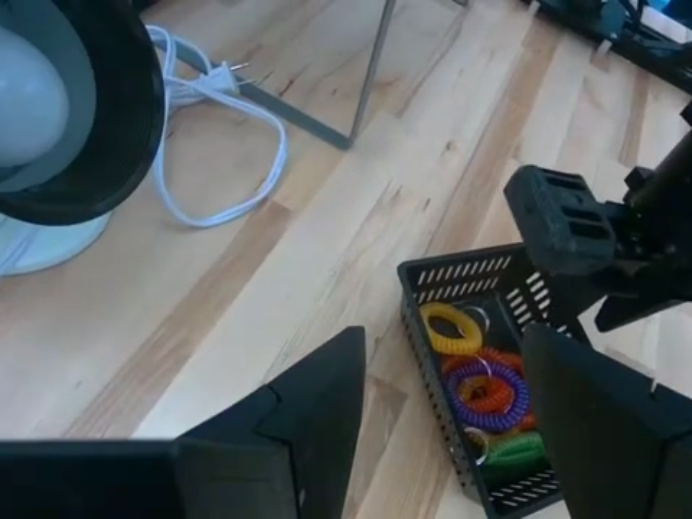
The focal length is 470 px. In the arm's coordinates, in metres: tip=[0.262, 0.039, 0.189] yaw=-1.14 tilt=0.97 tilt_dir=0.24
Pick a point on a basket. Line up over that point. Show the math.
Basket: pixel (486, 278)
Spot straight below the gripper: (334, 485)
Offset right in the image ≈ 0.095 m
Offset up in the image ≈ 0.139 m
Image right, in the arm's axes = (cos(yaw), sin(yaw)) = (cos(-1.14), sin(-1.14)) = (0.418, -0.909)
Image up, in the arm's axes = (-sin(yaw), cos(yaw)) = (0.909, 0.418)
Move = offset right × image right + offset up × image up = 0.095 × (0.418, -0.909) + 0.139 × (0.909, 0.418) = (0.166, -0.028) m
New position = tip + move = (0.262, 0.039) + (0.166, -0.028) = (0.428, 0.011) m
Length of the move = √(0.166² + (-0.028)²) = 0.168 m
Lined up before the move (within 0.02 m)? 0.168 ≥ 0.02, so no
